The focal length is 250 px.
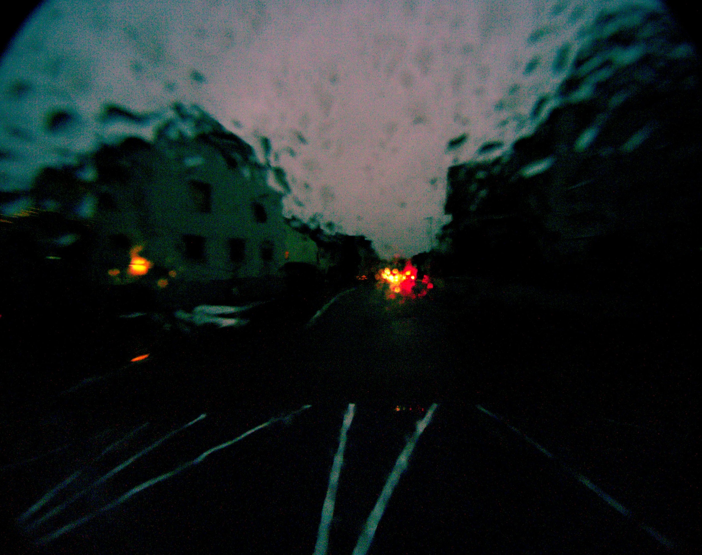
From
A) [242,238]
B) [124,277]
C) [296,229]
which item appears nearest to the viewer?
[124,277]

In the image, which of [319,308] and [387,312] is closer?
[387,312]

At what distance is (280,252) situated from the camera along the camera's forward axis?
1699 cm

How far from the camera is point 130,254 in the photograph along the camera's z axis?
1015cm

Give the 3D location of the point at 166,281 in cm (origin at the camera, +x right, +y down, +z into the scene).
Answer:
(-775, 3, 1030)

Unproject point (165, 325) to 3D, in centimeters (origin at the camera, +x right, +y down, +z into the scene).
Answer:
(-647, 155, 854)

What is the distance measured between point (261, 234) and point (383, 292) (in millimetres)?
10915

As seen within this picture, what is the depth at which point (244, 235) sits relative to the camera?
14.0 meters

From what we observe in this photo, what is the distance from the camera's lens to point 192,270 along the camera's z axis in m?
11.3

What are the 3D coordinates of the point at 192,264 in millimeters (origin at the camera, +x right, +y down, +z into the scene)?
(-7328, -710, 11293)

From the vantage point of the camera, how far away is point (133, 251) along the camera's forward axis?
10109mm

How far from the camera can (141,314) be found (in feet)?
31.5

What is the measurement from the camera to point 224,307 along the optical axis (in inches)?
409

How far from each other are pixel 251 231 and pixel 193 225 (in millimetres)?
3518

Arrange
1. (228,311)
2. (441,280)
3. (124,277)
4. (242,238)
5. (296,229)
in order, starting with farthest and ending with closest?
(296,229) > (441,280) > (242,238) > (124,277) > (228,311)

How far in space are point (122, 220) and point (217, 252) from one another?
3.70 meters

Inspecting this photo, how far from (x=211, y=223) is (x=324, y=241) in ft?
71.3

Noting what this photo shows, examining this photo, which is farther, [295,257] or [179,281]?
[295,257]

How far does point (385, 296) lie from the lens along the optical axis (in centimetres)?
1711

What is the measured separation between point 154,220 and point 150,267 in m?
1.87

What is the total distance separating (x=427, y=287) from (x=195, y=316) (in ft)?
65.4

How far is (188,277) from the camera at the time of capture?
11127 millimetres

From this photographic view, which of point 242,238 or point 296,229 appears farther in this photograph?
point 296,229
